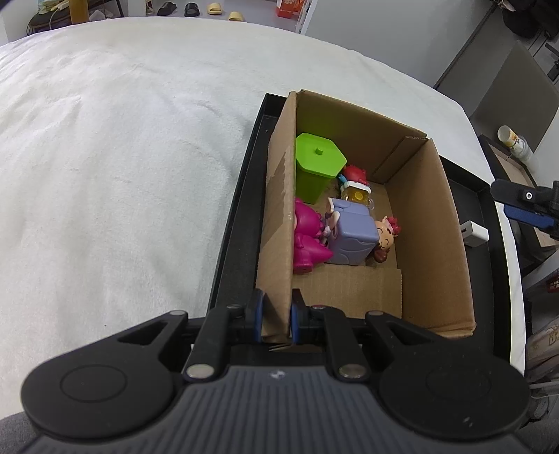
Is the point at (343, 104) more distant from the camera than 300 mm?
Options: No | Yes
No
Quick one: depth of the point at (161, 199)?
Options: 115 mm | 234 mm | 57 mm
234 mm
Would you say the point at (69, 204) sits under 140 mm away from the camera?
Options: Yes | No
No
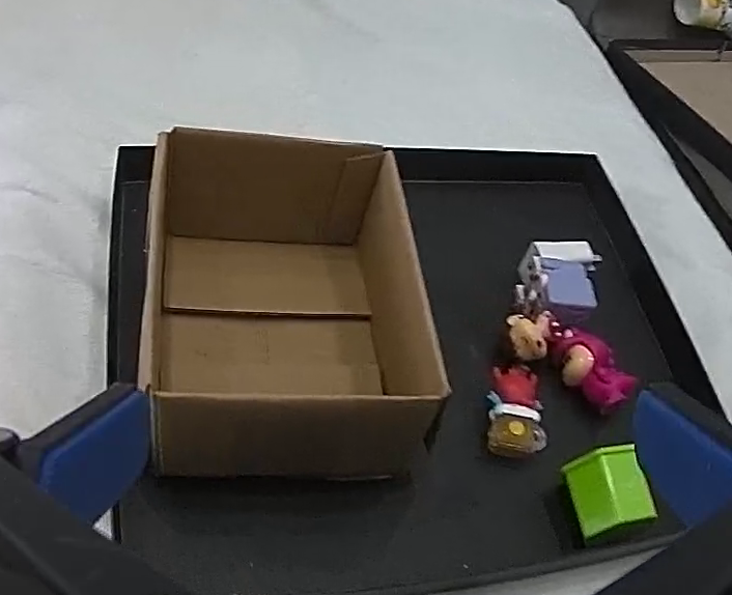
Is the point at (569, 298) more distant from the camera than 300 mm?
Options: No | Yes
Yes
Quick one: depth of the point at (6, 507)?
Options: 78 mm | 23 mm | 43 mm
78 mm
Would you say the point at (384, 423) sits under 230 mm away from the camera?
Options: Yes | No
No
